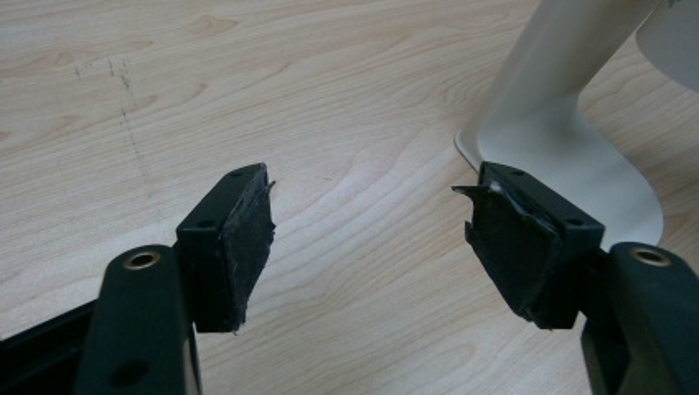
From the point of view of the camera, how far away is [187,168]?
0.21 metres

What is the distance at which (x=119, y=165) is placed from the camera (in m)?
0.21

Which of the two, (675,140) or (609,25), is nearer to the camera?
(609,25)

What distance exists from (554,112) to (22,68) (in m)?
0.37

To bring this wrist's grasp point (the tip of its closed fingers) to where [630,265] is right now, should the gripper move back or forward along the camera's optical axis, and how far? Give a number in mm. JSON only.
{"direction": "back", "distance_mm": 42}

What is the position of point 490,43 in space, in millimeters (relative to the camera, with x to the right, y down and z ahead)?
(128, -140, 323)

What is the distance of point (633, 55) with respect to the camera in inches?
13.56

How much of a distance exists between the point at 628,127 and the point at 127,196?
0.36 metres

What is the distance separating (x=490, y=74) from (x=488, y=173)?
0.23m

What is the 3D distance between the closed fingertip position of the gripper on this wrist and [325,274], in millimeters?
98

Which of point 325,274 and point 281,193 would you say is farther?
point 281,193

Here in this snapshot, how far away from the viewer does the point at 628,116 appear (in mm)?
294

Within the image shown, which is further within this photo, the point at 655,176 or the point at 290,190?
the point at 655,176

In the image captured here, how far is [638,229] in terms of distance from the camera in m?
0.22

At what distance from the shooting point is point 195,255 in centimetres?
7.4

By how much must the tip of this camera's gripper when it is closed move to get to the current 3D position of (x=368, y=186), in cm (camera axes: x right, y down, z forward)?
(0.7, -0.2, 11.7)

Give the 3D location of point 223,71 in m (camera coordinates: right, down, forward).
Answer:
(-0.092, -0.092, 0.261)

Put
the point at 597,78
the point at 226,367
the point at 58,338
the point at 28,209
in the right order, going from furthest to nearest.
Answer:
the point at 597,78 → the point at 28,209 → the point at 226,367 → the point at 58,338

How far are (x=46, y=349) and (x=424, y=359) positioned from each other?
155 mm

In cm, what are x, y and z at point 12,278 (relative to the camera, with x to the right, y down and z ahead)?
(-16.2, 3.9, 17.0)

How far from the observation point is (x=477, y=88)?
0.29 m

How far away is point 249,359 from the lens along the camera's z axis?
0.546 feet

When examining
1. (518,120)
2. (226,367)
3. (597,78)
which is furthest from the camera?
(597,78)

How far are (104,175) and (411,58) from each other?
0.778 ft

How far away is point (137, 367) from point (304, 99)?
0.743 ft

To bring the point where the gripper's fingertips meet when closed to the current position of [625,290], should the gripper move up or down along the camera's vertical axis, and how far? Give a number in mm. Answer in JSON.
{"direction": "down", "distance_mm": 21}

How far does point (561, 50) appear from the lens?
191mm
